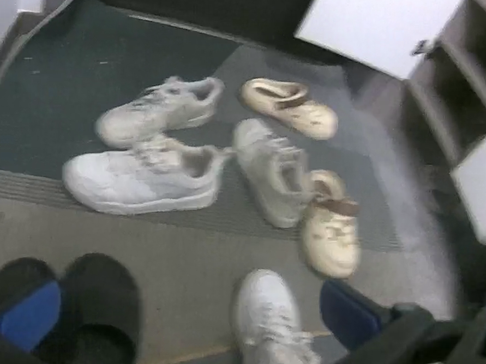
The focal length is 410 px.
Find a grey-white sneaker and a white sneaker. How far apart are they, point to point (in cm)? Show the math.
Grey-white sneaker: pixel (274, 167), depth ≈ 78.3 cm
White sneaker: pixel (280, 358), depth ≈ 52.9 cm
Difference in the image plane ≈ 28.5 cm
Depth difference = 78.3 − 52.9 = 25.4 cm
Total distance = √(difference in the image plane² + depth difference²) = √(28.5² + 25.4²) = 38.2 cm
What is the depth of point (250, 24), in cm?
117.3
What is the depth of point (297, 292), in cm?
73.1
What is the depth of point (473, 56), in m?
0.885
